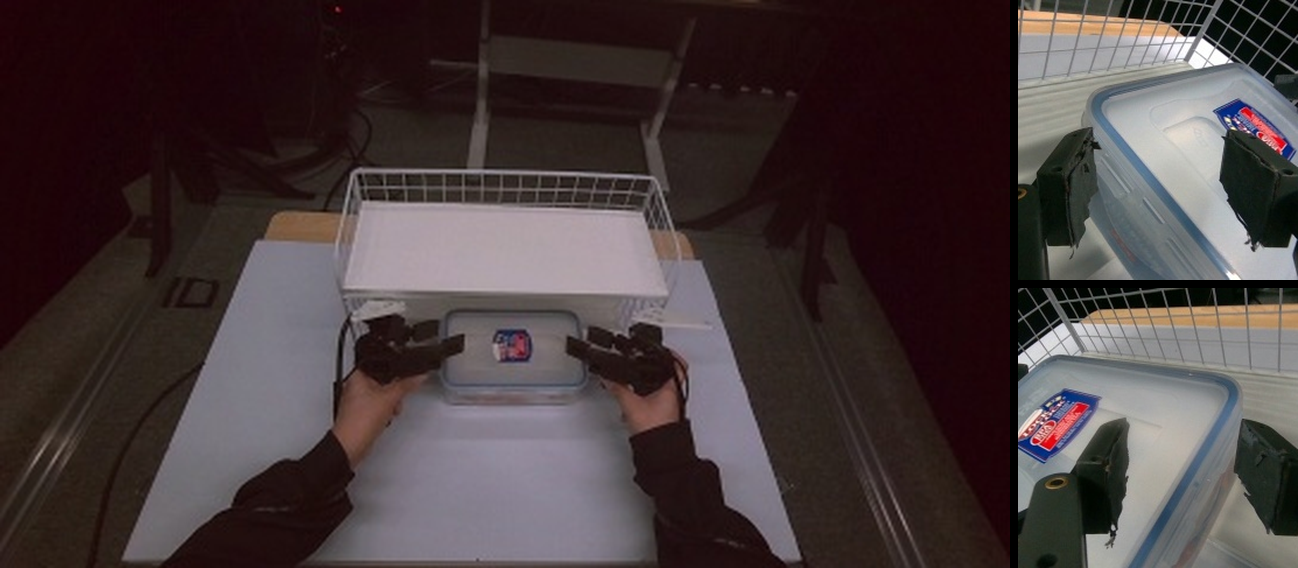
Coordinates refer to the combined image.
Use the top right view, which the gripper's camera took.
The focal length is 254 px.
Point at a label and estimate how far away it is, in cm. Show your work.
Location: (1257, 127)
Opposite edges: (1220, 107), (1288, 142)
Apparent size = √((1288 − 1220)² + (142 − 107)²) = 76 px
Physical size ≈ 6.5 cm
Distance = focal length × physical size ÷ apparent size = 254 × 6.5 ÷ 76 = 21.7 cm
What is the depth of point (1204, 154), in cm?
16.3
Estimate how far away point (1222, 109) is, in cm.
20.5
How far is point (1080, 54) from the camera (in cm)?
28.0
